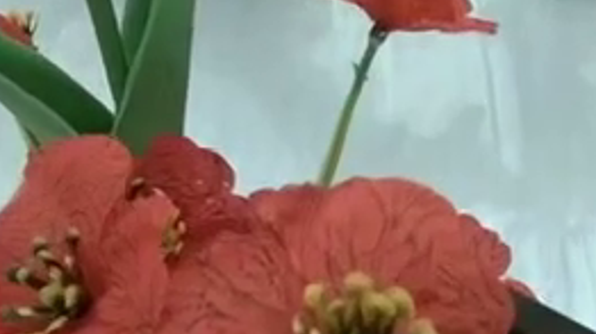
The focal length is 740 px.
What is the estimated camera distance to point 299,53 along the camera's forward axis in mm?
535

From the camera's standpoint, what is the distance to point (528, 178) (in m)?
0.459

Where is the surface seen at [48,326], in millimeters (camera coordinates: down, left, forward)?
(17, 27, 78)

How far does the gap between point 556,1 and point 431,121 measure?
137 mm

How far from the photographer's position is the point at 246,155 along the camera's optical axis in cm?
48.8

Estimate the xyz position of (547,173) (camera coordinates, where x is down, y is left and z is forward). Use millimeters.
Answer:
(4, -149, 460)

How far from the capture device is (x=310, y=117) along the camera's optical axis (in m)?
0.502

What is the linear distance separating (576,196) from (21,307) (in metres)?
0.418

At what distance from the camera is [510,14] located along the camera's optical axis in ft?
1.758

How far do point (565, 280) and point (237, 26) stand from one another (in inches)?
11.39

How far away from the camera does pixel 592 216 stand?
1.451 feet

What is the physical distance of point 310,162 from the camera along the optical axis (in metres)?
0.480

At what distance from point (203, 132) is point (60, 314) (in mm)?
426

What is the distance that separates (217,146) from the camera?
492 millimetres

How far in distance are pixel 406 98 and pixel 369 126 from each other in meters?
0.033

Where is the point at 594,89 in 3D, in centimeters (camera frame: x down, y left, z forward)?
(-4.9, -18.8, 49.2)

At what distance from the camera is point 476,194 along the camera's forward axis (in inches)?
17.97
